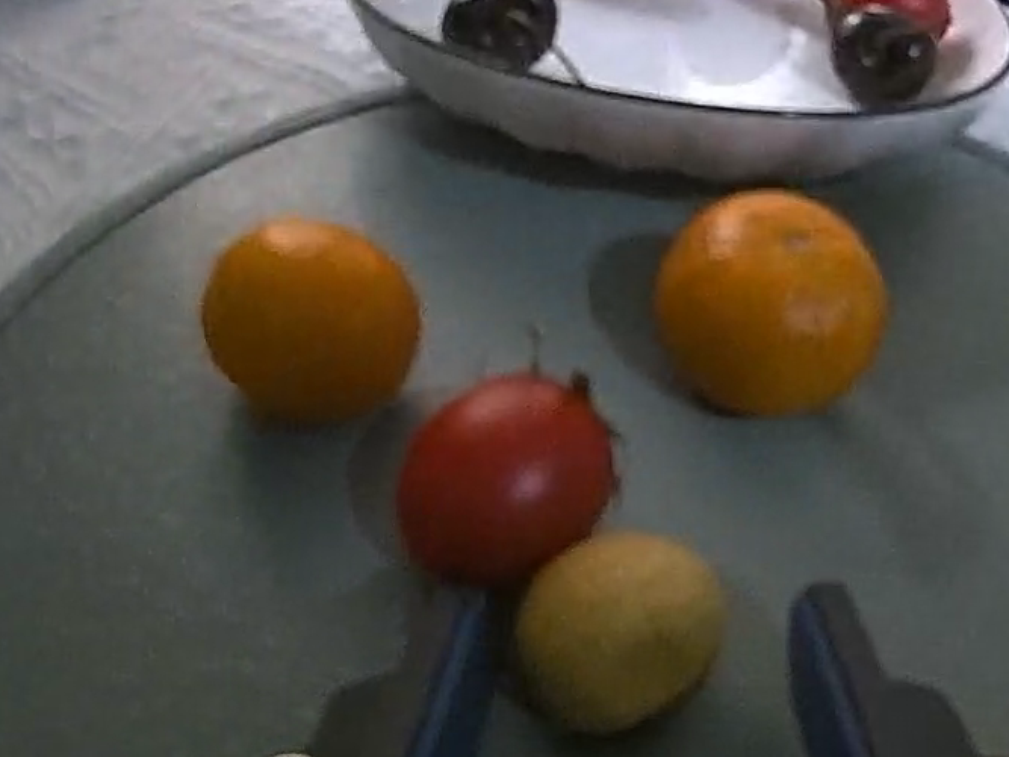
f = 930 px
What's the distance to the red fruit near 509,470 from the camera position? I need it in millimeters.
Somewhere near 120 millimeters.
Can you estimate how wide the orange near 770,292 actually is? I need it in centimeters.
3.7 centimeters, roughly.
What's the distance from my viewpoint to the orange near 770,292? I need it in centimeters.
Roughly 14.4 centimeters from the viewpoint.
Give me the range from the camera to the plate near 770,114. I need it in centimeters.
About 16.6 centimeters from the camera.
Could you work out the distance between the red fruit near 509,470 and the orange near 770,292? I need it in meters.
My estimate is 0.051 meters.
